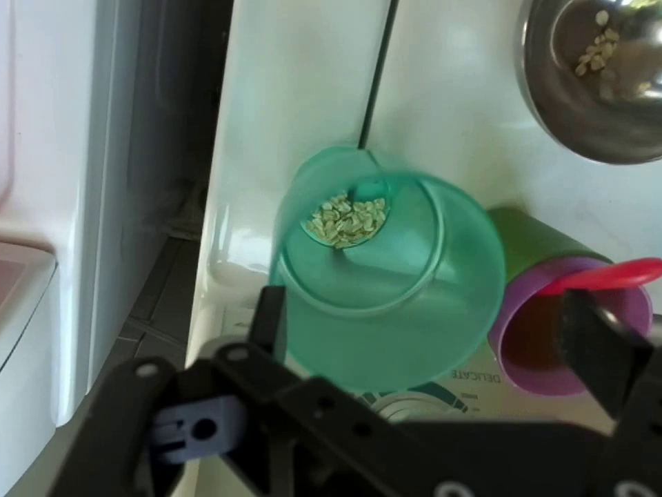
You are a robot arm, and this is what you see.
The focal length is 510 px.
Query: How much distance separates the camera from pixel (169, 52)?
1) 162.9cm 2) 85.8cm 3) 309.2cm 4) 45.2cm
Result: 4)
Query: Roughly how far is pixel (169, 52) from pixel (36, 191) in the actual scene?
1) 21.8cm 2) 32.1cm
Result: 1)
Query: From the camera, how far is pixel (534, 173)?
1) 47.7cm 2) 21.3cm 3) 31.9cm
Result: 3)
